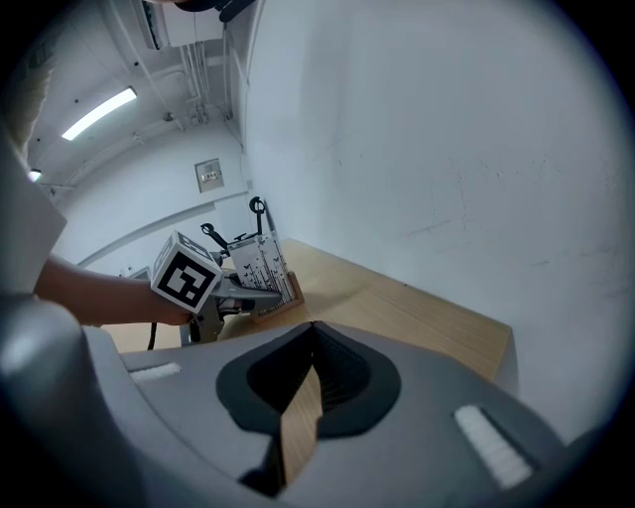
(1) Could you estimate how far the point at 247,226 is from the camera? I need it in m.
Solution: Depth: 2.501 meters.
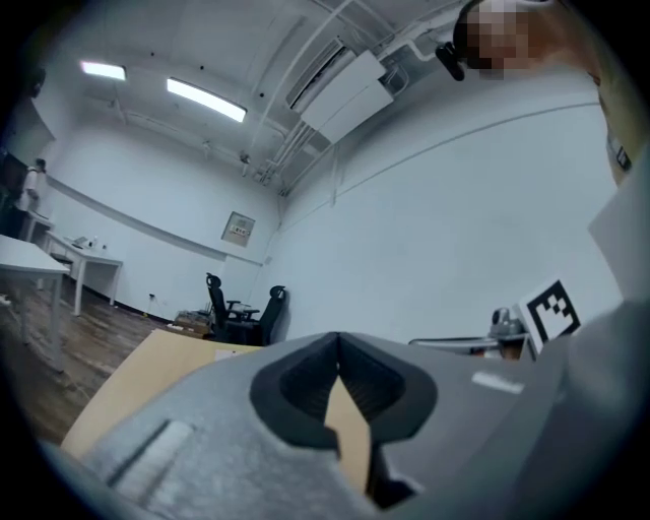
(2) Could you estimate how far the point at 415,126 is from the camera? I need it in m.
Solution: Depth: 0.888 meters.
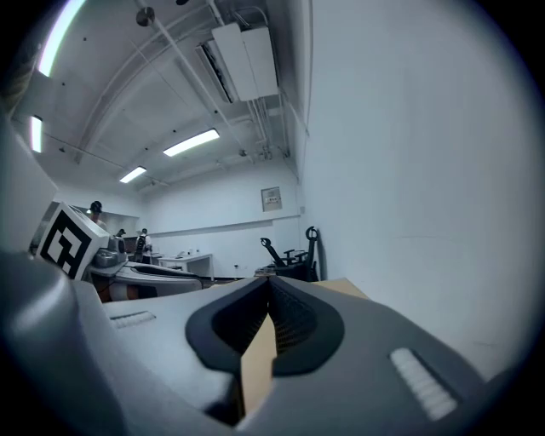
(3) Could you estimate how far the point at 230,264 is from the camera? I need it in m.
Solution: Depth: 2.946 meters.
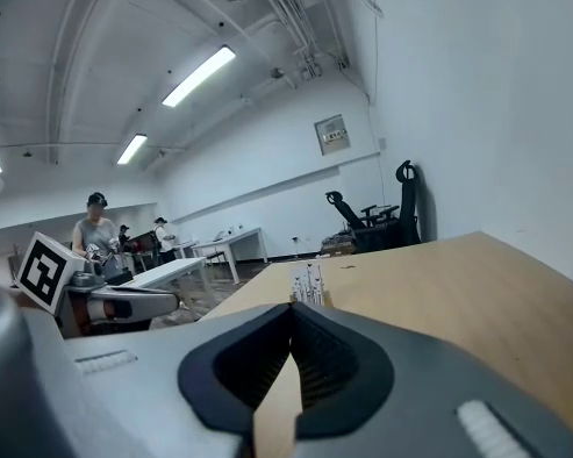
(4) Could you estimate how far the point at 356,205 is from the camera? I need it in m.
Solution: Depth: 2.421 meters.
